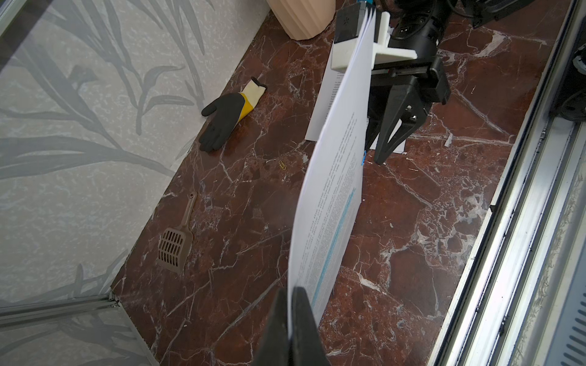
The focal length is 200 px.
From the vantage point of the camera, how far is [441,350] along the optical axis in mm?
307

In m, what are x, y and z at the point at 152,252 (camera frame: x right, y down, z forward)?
(-0.388, 0.184, 0.570)

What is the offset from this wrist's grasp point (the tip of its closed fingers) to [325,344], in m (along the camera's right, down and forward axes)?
(0.059, 0.217, 0.266)

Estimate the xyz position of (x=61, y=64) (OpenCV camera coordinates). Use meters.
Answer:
(-0.443, -0.211, 0.395)

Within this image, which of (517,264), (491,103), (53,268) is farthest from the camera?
(53,268)

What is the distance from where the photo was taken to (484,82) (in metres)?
0.390

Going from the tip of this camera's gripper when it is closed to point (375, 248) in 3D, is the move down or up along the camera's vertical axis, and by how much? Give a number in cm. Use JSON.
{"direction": "down", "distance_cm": 6.4}

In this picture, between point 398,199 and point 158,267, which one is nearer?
point 398,199

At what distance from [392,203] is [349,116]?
339 mm

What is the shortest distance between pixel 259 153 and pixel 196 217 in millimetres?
233

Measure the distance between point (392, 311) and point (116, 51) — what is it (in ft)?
2.406

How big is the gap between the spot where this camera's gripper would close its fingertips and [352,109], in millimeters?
88

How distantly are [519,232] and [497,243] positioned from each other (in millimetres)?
34

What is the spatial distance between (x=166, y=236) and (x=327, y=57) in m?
0.613

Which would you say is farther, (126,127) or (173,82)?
(173,82)

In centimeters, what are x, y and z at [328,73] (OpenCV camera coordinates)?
(9.4, -25.9, 52.7)

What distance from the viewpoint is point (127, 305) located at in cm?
54.8

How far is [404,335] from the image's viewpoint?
0.327 metres

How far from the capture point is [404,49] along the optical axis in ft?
0.759

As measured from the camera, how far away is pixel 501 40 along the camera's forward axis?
0.401m

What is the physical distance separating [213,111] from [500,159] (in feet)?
2.178

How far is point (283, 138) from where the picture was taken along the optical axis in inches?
20.48

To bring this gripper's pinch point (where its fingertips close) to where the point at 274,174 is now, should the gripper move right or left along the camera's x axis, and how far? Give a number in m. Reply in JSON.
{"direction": "left", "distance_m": 0.043}

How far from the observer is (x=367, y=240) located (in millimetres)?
385

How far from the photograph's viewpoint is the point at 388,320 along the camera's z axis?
0.339 m

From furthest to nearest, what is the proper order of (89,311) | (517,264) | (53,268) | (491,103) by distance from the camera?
(89,311)
(53,268)
(491,103)
(517,264)

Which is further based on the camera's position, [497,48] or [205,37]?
[205,37]
